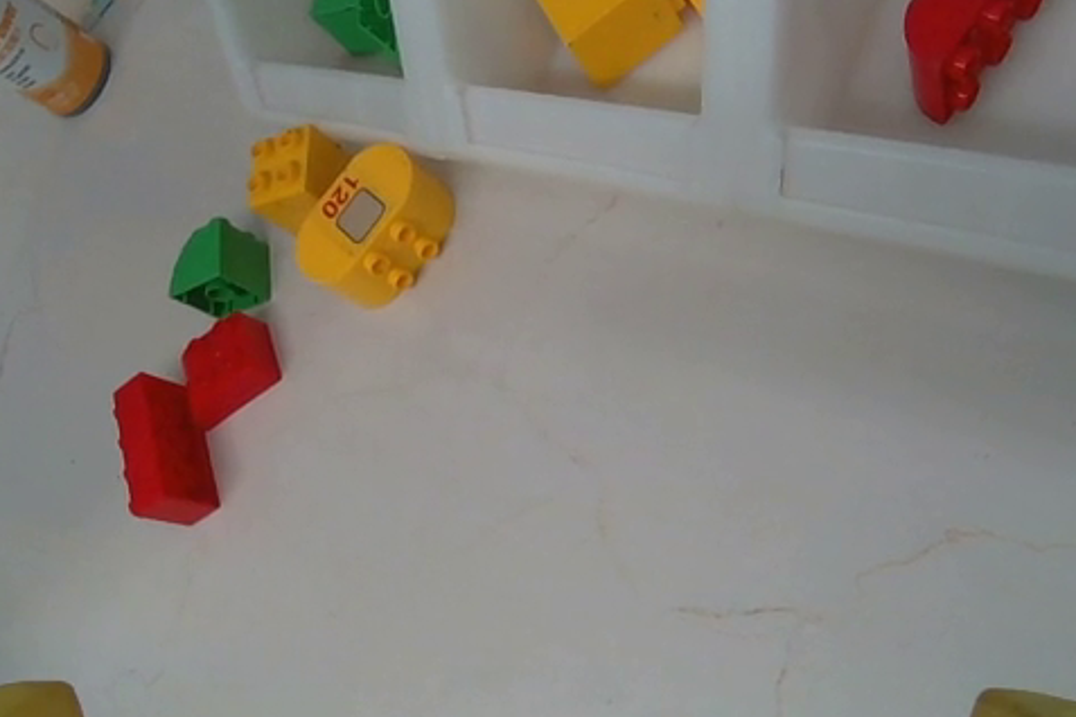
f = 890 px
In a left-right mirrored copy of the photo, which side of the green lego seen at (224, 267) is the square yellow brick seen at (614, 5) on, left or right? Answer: left
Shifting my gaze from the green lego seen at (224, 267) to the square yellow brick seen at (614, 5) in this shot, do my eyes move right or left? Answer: right
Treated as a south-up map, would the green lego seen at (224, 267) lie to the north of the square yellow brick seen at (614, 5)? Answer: yes
